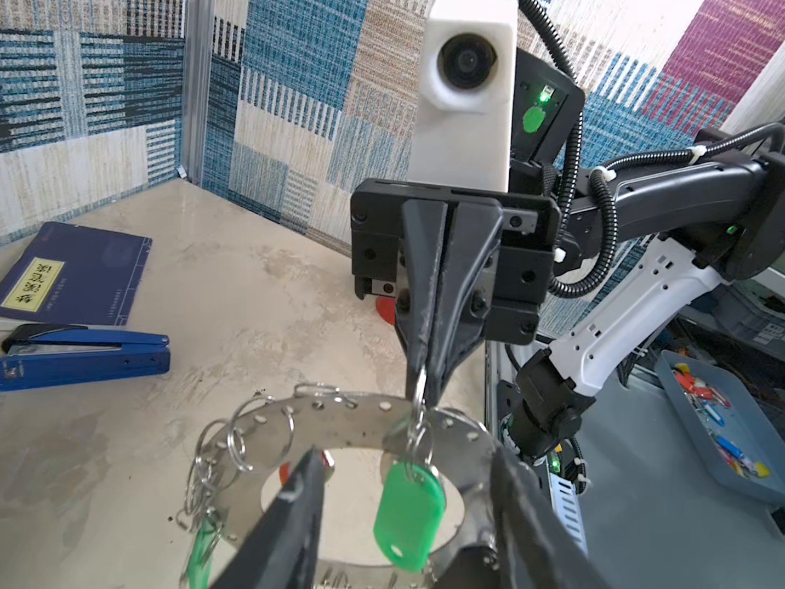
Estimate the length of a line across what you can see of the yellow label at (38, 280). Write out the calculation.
True size ≈ 7.8 cm
Opposite edges: (17, 310), (53, 260)
Apparent size = √((53 − 17)² + (310 − 260)²) = 62 px
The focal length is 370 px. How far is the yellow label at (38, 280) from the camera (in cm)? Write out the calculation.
Distance = focal length × true size ÷ apparent size = 370 × 7.8 ÷ 62 = 46.5 cm
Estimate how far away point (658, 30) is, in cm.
55.9
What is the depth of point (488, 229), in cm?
15.7
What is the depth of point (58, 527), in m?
0.309
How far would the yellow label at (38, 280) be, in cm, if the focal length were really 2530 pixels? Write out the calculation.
Distance = focal length × true size ÷ apparent size = 2530 × 7.8 ÷ 62 = 318.3 cm
